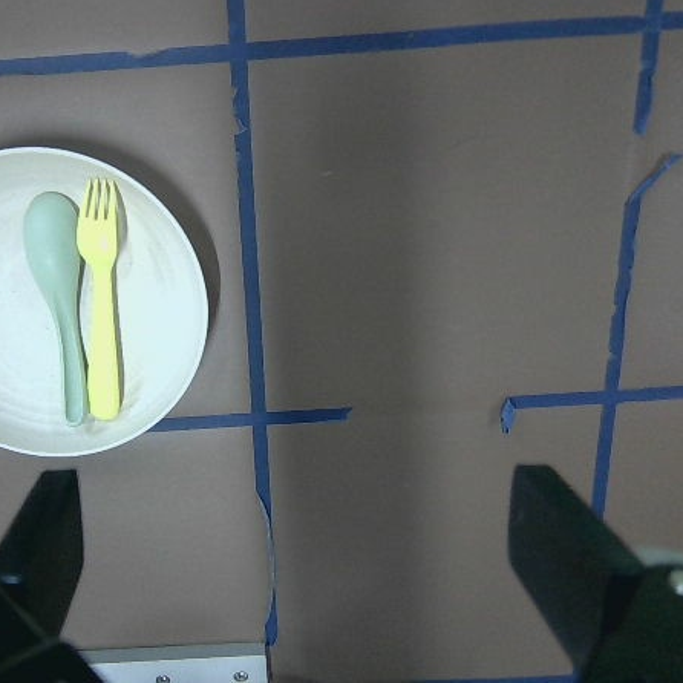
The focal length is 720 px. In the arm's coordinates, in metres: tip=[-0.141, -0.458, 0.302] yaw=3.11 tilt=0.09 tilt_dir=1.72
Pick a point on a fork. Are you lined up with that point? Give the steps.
Fork: pixel (100, 317)
Spot straight below the gripper: (262, 234)
Offset right in the image ≈ -0.104 m
Offset up in the image ≈ -0.048 m
Image right, in the arm's axes = (cos(yaw), sin(yaw)) = (cos(3.11), sin(3.11)) = (-1.000, 0.032)
Image up, in the arm's axes = (-sin(yaw), cos(yaw)) = (-0.032, -1.000)
Move = offset right × image right + offset up × image up = -0.104 × (-1.000, 0.032) + (-0.048) × (-0.032, -1.000) = (0.106, 0.045) m
Goal = tip + move = (-0.141, -0.458) + (0.106, 0.045) = (-0.035, -0.413) m
Distance to move = √(0.106² + 0.045²) = 0.115 m
Lined up (within 0.02 m)? 0.115 ≥ 0.02, so no
